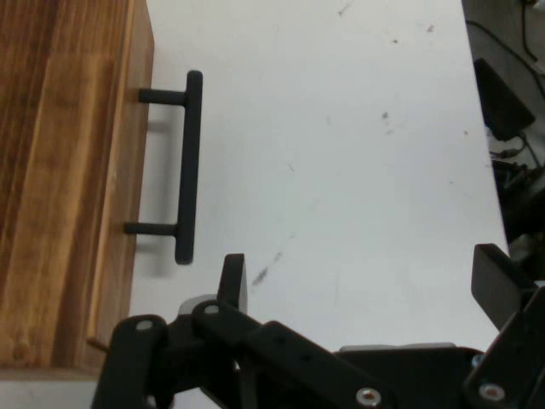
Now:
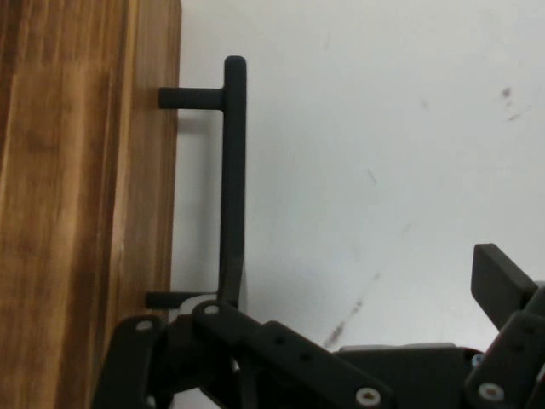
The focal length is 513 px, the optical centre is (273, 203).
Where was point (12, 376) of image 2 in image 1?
[39, 241]
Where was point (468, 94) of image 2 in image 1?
[359, 116]
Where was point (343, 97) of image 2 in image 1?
[271, 113]
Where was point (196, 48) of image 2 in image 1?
[163, 73]
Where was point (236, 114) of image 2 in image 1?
[194, 109]
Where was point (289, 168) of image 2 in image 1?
[231, 159]
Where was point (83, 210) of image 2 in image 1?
[93, 144]
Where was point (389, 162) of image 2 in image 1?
[303, 158]
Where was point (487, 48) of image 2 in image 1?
[372, 87]
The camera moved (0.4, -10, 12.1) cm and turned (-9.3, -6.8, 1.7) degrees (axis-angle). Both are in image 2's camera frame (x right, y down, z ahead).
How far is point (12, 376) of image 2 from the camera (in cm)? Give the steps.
Same point in image 1: (39, 241)
Lens distortion: small
With the camera's turn undone = (39, 241) rotated by (9.3, 6.8, -1.7) degrees = (109, 163)
Shift in y = 163 - 376 = -213 px
Pixels from centre = 163 - 203 = -40 px
Depth = (focal length * move down - pixels from centre * move ahead) / shift = (513 * (-10) - (-40) * 12.1) / (-213) = (-5130 - (-484)) / (-213) = -4646 / (-213) = 21.8 cm
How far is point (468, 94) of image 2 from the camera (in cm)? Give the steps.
Same point in image 1: (359, 116)
Lens distortion: small
With the camera's turn undone = (359, 116) rotated by (9.3, 6.8, -1.7) degrees = (424, 20)
Shift in y = 20 - 94 = -74 px
Pixels from centre = 20 - 203 = -183 px
Depth = (focal length * move down - pixels from centre * move ahead) / shift = (513 * (-10) - (-183) * 12.1) / (-74) = (-5130 - (-2214.3)) / (-74) = -2915.7 / (-74) = 39.4 cm
